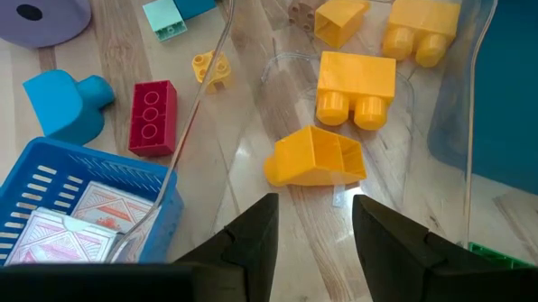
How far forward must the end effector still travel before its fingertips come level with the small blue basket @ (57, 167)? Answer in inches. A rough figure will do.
about 4 in
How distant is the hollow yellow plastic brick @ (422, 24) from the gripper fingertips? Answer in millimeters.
about 237 mm
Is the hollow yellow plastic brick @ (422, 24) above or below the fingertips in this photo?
above
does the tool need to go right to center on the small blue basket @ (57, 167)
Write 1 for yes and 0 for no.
0
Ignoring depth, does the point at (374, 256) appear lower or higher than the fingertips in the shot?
lower
